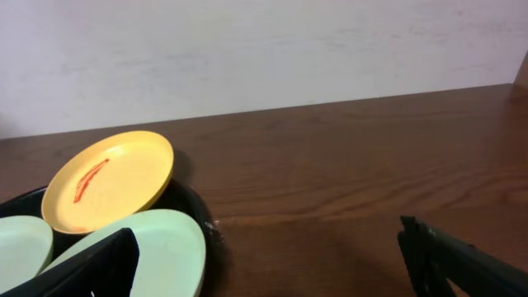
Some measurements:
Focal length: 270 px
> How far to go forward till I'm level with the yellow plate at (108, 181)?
~26.3 cm
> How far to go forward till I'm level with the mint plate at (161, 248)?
~14.4 cm
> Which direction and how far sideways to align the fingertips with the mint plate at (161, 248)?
10.9 cm to the left
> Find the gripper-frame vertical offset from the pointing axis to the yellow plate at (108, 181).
13.8 cm down
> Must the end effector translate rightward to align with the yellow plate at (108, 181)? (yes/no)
no
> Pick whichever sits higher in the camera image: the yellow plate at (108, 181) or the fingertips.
the yellow plate at (108, 181)
